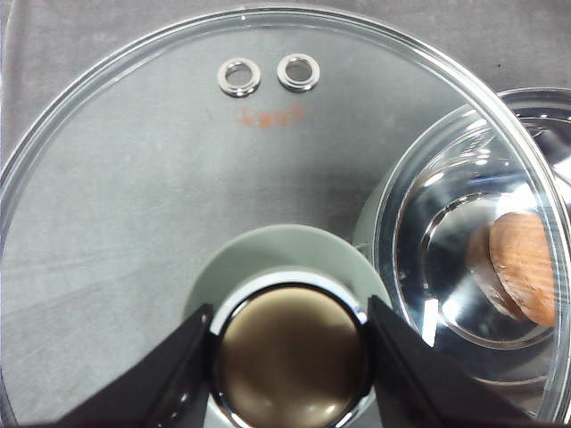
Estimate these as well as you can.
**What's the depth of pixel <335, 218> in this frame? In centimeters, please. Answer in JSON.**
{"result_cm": 42.1}

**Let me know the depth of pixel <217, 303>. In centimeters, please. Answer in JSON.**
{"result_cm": 12.2}

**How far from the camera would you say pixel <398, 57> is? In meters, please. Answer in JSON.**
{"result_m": 0.169}

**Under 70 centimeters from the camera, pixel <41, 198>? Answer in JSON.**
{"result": true}

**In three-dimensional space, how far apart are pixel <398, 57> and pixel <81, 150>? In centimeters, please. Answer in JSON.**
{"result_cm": 40.8}

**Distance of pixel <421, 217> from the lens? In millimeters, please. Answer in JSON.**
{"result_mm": 361}

